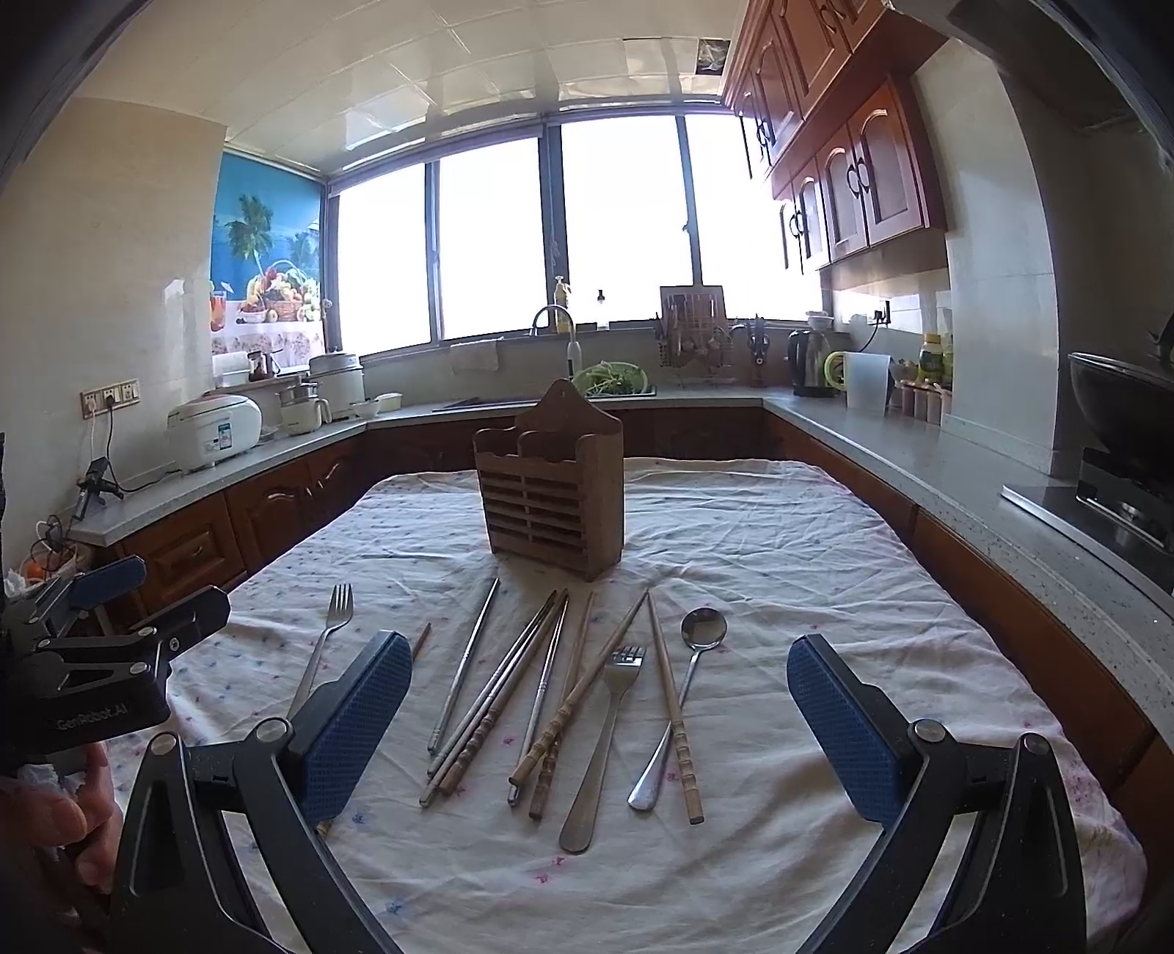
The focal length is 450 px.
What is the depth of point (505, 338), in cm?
205.8
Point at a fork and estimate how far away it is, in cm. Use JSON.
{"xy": [621, 671], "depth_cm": 29.0}
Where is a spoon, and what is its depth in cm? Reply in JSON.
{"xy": [703, 627], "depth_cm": 32.4}
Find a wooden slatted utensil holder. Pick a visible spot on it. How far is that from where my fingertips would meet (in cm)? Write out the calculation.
Where the fingertips would meet: at (600, 628), depth ~ 12.9 cm
Wooden slatted utensil holder: at (552, 475), depth ~ 42.0 cm
Forward = object depth - fingertip depth = 42.0 - 12.9 = 29.1 cm
Right of the fingertips ~ -4.2 cm
Down from the fingertips ~ -6.3 cm
Straight-line distance = sqrt(forward**2 + right**2 + down**2) = sqrt(29.1**2 + (-4.2)**2 + (-6.3)**2) = 30.1 cm
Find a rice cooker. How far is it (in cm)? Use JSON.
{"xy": [210, 428], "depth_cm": 99.7}
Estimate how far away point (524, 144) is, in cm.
177.4
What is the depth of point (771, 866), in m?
0.144
